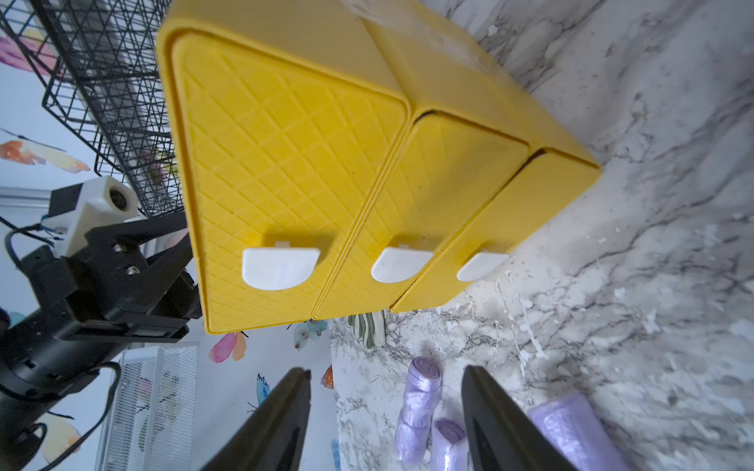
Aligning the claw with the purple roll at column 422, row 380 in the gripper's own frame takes 46 millimeters to the right and 173 millimeters down.
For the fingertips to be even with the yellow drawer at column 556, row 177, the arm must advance 91 millimeters.
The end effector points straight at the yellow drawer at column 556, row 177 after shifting 103 millimeters to the right and 46 millimeters up.
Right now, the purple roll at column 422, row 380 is 220 millimeters from the gripper tips.
